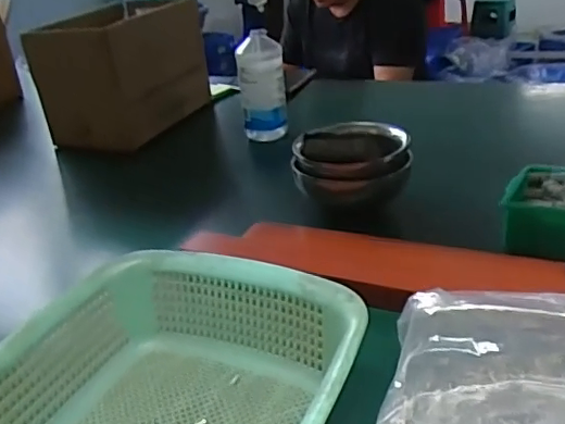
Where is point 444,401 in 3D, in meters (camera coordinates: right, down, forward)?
(0.104, 0.122, 0.397)

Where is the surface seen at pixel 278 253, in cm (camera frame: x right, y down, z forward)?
(-0.4, 4.3, 62.6)

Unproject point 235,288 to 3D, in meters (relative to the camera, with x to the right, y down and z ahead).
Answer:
(-0.036, 0.057, 0.453)

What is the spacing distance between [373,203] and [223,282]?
0.871 ft

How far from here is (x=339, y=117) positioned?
1644mm

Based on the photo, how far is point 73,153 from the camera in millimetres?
953

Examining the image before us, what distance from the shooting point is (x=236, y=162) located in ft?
3.715

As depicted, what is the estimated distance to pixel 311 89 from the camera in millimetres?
1739

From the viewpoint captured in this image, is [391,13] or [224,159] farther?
[391,13]

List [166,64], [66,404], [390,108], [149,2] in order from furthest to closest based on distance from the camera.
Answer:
[390,108]
[149,2]
[166,64]
[66,404]

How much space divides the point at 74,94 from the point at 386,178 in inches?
18.65

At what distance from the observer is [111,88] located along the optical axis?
0.860 meters

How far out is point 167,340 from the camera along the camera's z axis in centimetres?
47.5

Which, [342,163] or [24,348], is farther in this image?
[342,163]

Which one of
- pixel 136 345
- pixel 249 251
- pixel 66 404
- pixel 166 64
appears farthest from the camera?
pixel 166 64

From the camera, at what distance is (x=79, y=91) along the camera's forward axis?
855 mm

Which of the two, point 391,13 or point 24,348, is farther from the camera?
point 391,13

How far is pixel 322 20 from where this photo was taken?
1.679 meters

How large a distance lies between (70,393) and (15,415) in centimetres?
4.5

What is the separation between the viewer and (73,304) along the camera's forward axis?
42.9 centimetres

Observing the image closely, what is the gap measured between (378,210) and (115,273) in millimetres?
337

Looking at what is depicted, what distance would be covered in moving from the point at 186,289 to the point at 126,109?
1.615 feet

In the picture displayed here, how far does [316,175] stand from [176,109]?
38.8 cm
